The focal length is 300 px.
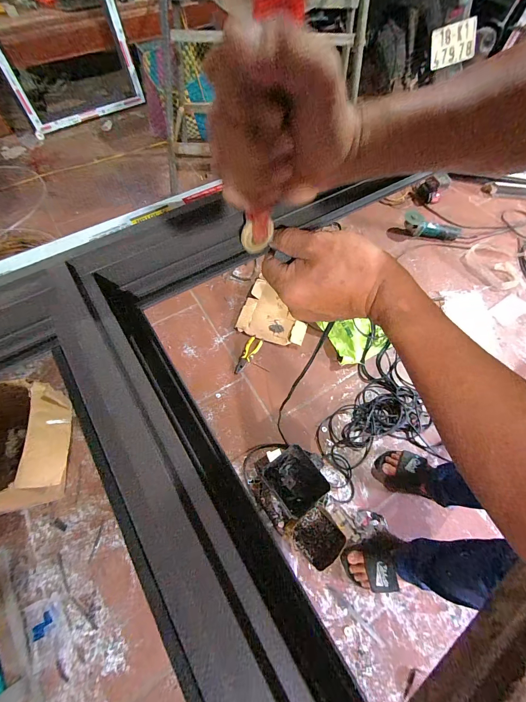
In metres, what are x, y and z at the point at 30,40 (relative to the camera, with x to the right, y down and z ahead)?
(-1.284, -1.715, 1.653)

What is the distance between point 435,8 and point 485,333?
160.2 cm

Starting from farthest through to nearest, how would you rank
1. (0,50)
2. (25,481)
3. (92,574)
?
(0,50) > (92,574) > (25,481)

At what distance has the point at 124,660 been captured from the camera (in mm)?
799

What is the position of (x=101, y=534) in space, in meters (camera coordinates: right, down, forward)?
(-0.488, 0.554, 0.911)

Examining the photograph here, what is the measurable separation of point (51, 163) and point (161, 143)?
0.631 m

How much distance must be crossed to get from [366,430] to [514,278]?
3.511 feet

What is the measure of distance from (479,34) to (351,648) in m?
2.595

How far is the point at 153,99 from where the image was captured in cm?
193.8

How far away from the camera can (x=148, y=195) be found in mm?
1653

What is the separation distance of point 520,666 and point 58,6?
9.521ft

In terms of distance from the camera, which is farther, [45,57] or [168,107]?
[45,57]

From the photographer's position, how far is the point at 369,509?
94.7cm

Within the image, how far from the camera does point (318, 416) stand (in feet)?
3.597

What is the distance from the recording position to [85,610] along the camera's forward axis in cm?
83.5

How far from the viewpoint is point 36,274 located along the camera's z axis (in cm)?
21.8

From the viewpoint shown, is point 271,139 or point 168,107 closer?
point 271,139

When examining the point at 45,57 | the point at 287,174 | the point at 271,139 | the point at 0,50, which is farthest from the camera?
the point at 45,57

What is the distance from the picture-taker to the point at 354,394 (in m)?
1.126

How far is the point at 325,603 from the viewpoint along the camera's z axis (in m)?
0.841

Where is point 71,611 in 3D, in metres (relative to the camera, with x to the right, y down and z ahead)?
(-0.531, 0.718, 0.833)

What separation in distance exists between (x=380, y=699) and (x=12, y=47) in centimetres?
311.7
